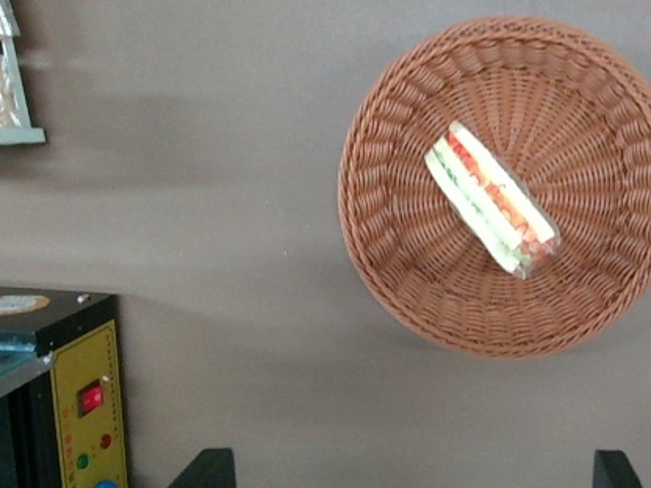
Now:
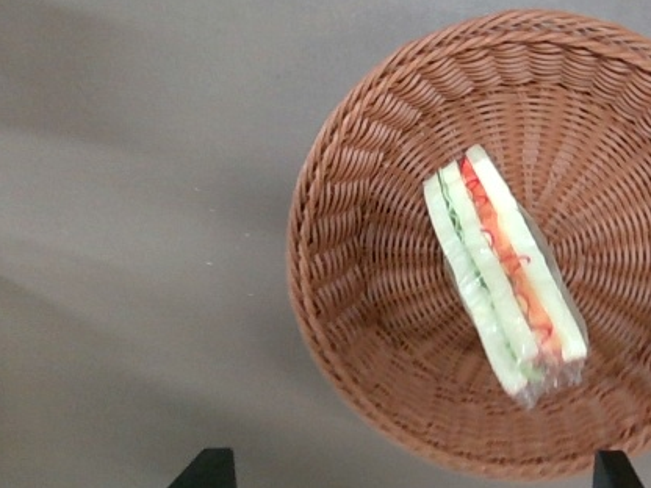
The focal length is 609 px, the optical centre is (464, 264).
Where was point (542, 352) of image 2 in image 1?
[525, 240]
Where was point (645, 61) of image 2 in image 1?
[553, 36]
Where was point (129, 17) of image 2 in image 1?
[197, 91]
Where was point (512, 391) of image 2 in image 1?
[510, 270]
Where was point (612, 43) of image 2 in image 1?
[528, 29]
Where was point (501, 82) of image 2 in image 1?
[462, 74]
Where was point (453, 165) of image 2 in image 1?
[441, 139]
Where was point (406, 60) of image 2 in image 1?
[393, 74]
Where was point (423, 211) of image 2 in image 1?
[428, 178]
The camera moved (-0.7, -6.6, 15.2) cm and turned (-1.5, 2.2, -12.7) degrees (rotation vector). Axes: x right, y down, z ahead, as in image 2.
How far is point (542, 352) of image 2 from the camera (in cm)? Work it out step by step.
Match in image 1: (525, 240)
Lens distortion: small
Without the rotation = (525, 240) rotated by (1.5, -2.2, 12.7) degrees = (507, 236)
Shift in y = 236 - 352 = -116 px
Pixels from centre = 236 - 264 = -28 px
Depth = (focal length × move down - pixels from centre × move ahead) / shift = (609 × (-6.6) - (-28) × 15.2) / (-116) = (-4019.4 - (-425.6)) / (-116) = -3593.8 / (-116) = 31.0 cm
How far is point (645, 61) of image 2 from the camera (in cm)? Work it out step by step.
Match in image 1: (553, 36)
Lens distortion: small
Without the rotation = (553, 36) rotated by (1.5, -2.2, 12.7) degrees = (580, 42)
Shift in x = 580 - 645 = -65 px
Pixels from centre = 580 - 464 = 116 px
Depth = (focal length × move right - pixels from centre × move ahead) / shift = (609 × (-0.7) - 116 × 15.2) / (-65) = (-426.3 - 1763.2) / (-65) = -2189.5 / (-65) = 33.7 cm
